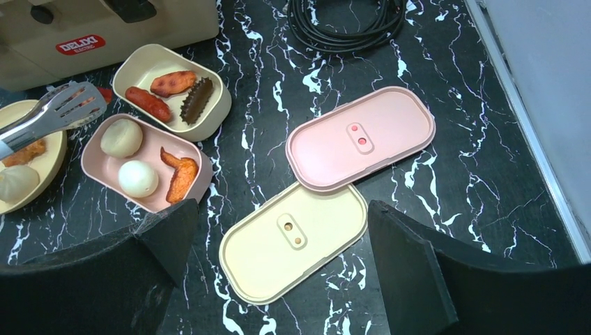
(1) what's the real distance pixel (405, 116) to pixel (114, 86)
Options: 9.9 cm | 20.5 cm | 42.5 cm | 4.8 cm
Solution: 42.5 cm
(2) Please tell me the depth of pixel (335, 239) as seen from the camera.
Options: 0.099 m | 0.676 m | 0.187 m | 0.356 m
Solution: 0.356 m
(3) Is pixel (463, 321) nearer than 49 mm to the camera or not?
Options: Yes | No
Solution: No
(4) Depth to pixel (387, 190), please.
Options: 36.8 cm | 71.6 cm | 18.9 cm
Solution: 36.8 cm
